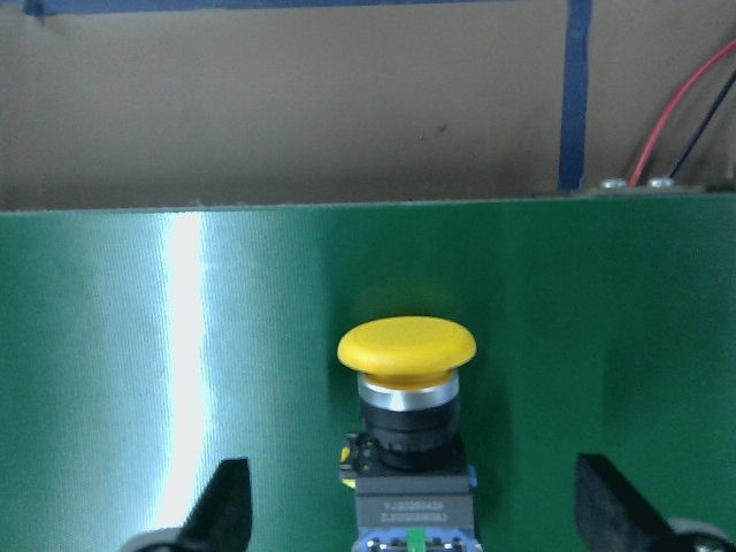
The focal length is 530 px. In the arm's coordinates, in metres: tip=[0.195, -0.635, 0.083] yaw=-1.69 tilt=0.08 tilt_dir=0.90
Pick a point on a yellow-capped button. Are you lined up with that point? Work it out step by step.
Yellow-capped button: at (403, 351)
Spot straight below the gripper: (409, 468)
Gap right in the image ≈ -0.001 m
Gap up in the image ≈ 0.036 m
Image right, in the arm's axes = (cos(yaw), sin(yaw)) = (cos(-1.69), sin(-1.69)) = (-0.119, -0.993)
Image up, in the arm's axes = (-sin(yaw), cos(yaw)) = (0.993, -0.119)
Move = gap right × image right + gap up × image up = -0.001 × (-0.119, -0.993) + 0.036 × (0.993, -0.119) = (0.036, -0.003) m
Goal = tip + move = (0.195, -0.635) + (0.036, -0.003) = (0.231, -0.638) m
Length of the move = √(0.036² + (-0.003)²) = 0.036 m
Lined up (within 0.02 m)? 0.036 ≥ 0.02, so no
